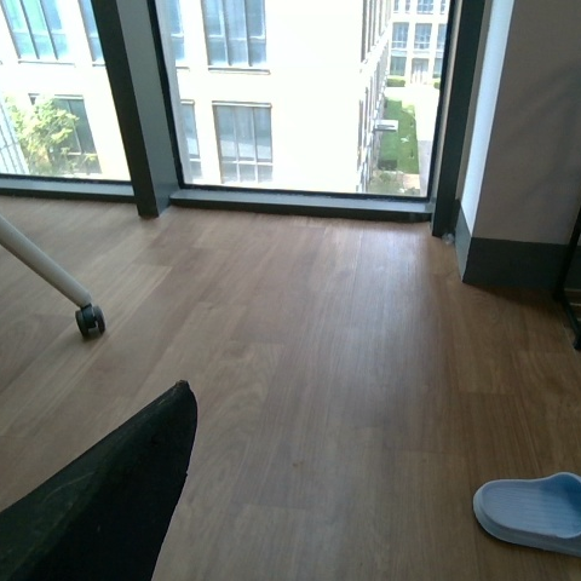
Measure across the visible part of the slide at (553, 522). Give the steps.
Real size ≈ 9.6 cm
Edges: (548, 550), (564, 472)
Apparent size = √((564 − 548)² + (550 − 472)²) = 80 px
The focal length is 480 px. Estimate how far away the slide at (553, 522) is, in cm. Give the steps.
Depth = focal length × real size / apparent size = 480 × 9.6 / 80 = 57.6 cm
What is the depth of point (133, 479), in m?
0.075
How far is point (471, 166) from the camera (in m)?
1.135
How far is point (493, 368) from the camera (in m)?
0.837
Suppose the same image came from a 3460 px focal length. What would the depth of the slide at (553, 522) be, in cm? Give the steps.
Depth = focal length × real size / apparent size = 3460 × 9.6 / 80 = 415.2 cm
